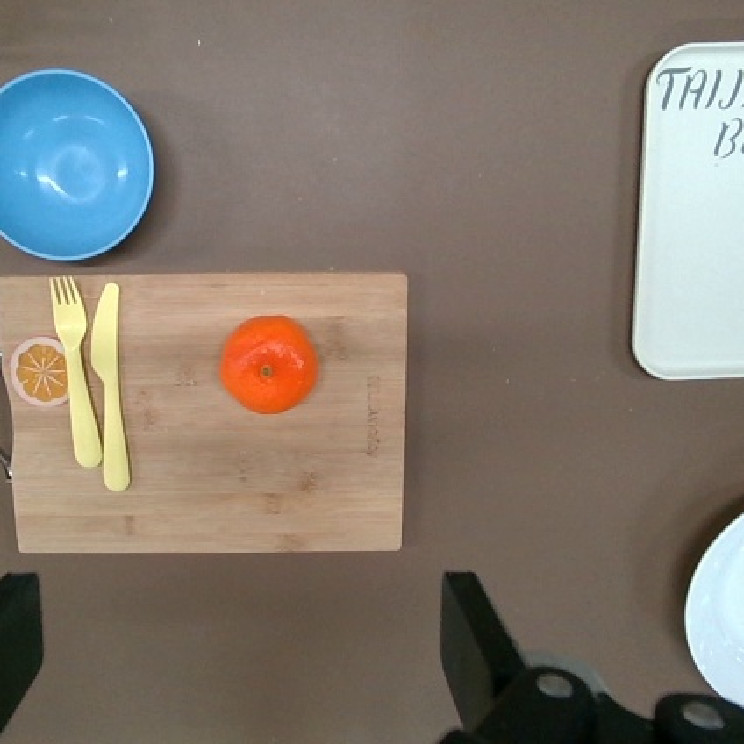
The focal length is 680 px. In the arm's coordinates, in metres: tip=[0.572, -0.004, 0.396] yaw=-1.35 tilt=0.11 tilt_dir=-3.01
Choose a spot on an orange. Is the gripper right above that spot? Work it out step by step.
Orange: pixel (271, 365)
Spot straight below the gripper: (277, 320)
Offset right in the image ≈ -0.004 m
Offset up in the image ≈ -0.029 m
Image right, in the arm's axes = (cos(yaw), sin(yaw)) = (cos(-1.35), sin(-1.35)) = (0.219, -0.976)
Image up, in the arm's axes = (-sin(yaw), cos(yaw)) = (0.976, 0.219)
Move = offset right · image right + offset up · image up = -0.004 · (0.219, -0.976) + (-0.029) · (0.976, 0.219) = (-0.029, -0.002) m
New position = tip + move = (0.572, -0.004) + (-0.029, -0.002) = (0.543, -0.006) m
Length of the move = √((-0.029)² + (-0.002)²) = 0.029 m
Lined up (within 0.02 m)? 0.029 ≥ 0.02, so no
